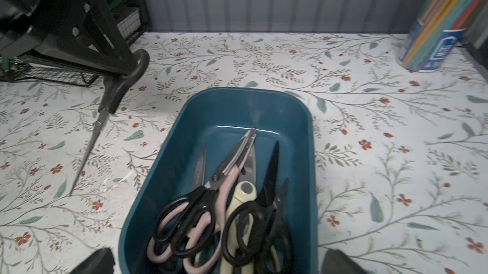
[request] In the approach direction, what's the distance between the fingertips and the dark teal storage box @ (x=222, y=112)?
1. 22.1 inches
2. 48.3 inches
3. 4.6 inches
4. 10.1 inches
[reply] 4.
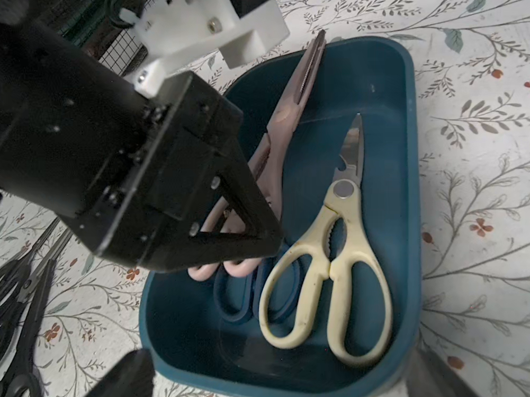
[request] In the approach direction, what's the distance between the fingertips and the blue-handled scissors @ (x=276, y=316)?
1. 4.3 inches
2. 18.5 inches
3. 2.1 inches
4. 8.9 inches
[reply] 1.
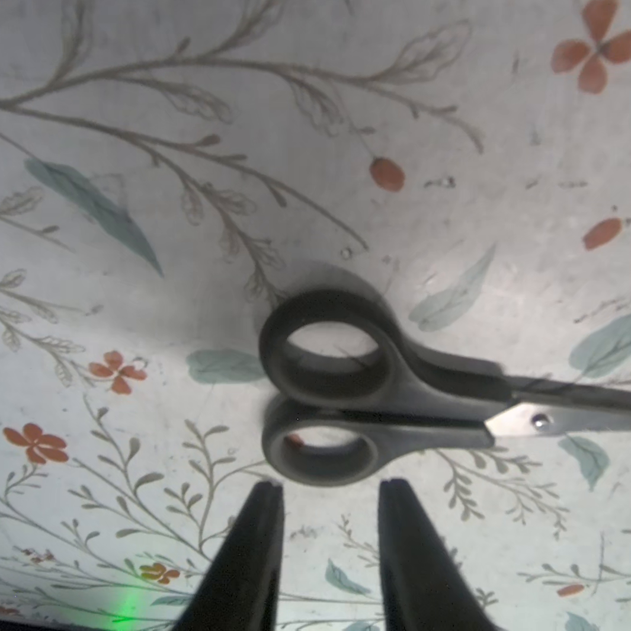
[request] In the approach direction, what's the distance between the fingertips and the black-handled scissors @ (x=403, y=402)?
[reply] 0.7 inches
